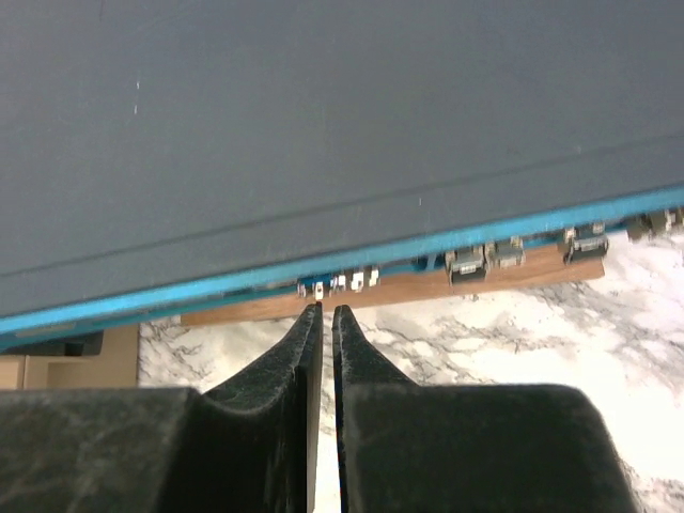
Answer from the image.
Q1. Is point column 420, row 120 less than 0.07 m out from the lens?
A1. nope

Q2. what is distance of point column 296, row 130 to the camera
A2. approx. 0.147 m

